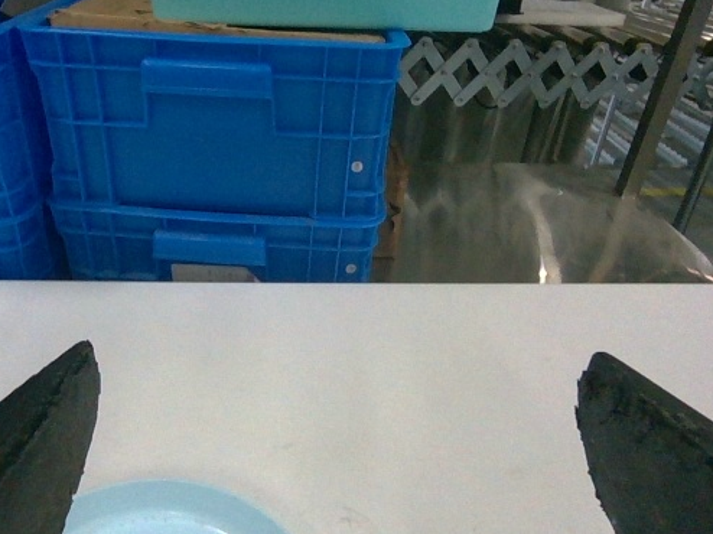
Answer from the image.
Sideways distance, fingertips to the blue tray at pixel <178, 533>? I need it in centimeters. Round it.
7 cm left
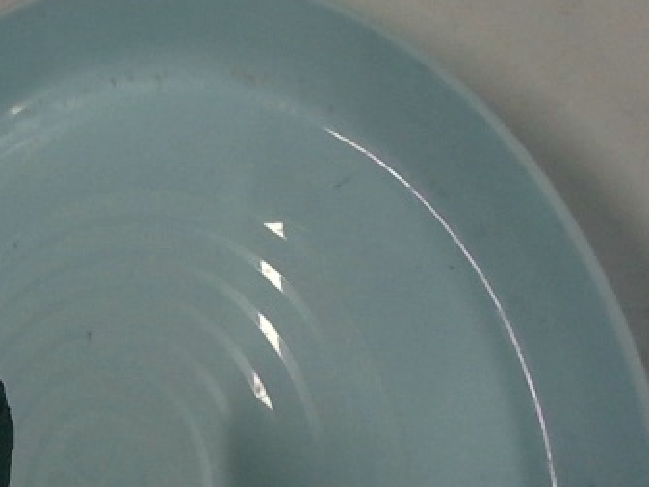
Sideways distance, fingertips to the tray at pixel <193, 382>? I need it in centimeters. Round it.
2 cm left
